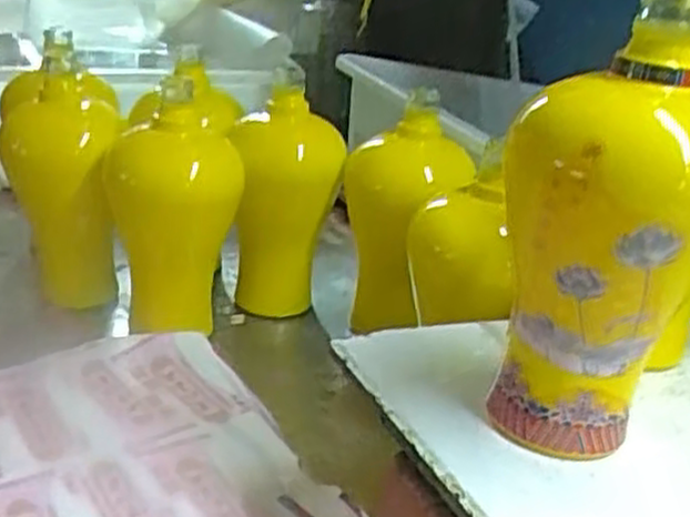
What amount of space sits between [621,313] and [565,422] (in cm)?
6.6

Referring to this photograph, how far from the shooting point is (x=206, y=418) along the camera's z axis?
647mm

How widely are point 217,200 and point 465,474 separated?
0.34 m

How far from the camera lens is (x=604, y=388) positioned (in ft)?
1.36

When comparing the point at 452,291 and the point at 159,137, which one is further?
the point at 159,137

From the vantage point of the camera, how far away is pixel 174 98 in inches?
26.58

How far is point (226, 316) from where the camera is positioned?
0.80 m

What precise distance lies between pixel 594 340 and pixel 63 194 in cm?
48.9

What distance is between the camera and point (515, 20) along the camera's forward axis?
116.9cm

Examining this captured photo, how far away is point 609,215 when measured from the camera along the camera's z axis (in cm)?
36.7

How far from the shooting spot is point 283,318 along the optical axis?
2.620ft

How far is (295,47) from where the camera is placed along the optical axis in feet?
3.56

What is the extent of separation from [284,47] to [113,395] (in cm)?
55.9

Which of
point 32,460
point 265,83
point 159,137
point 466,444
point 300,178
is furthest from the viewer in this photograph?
point 265,83

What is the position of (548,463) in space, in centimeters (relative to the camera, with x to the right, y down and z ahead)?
(9.8, 9.9, 42.7)

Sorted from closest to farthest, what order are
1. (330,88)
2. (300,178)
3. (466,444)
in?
(466,444) < (300,178) < (330,88)

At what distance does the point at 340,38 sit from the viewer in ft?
3.68

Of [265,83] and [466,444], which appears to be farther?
[265,83]

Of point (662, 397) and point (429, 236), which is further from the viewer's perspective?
point (429, 236)

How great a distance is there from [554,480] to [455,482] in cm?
5.0

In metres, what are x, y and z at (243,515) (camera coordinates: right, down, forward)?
(-0.065, 0.164, 0.548)

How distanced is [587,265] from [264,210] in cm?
41.5

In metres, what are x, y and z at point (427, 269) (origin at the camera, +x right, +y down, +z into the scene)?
(0.057, 0.007, 0.608)
